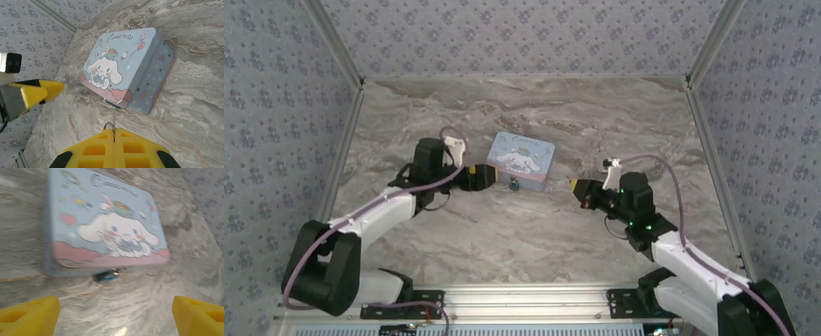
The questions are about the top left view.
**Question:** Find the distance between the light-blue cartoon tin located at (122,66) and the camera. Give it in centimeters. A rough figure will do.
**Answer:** 22 cm

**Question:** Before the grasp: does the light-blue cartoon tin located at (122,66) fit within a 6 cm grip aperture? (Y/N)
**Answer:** N

